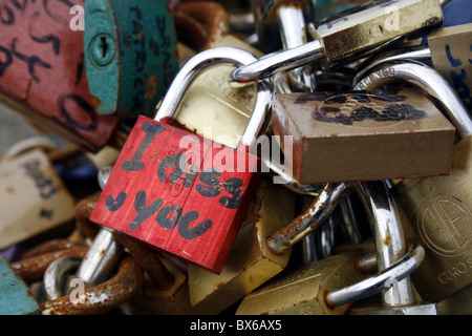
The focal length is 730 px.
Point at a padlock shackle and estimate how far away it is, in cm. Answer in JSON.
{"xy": [385, 234], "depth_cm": 22.9}
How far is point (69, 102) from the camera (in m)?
0.291
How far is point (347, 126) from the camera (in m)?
0.207
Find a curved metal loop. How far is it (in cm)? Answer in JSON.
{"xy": [202, 65], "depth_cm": 25.6}
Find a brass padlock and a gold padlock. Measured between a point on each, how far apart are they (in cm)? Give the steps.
Brass padlock: pixel (343, 270), depth ≈ 24.1 cm
Gold padlock: pixel (245, 254), depth ≈ 24.5 cm
Difference across the image ≈ 3.3 cm
Depth difference = 24.5 - 24.1 = 0.4 cm
Straight-line distance = √(difference across the image² + depth difference²) = √(3.3² + 0.4²) = 3.3 cm
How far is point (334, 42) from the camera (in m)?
0.237
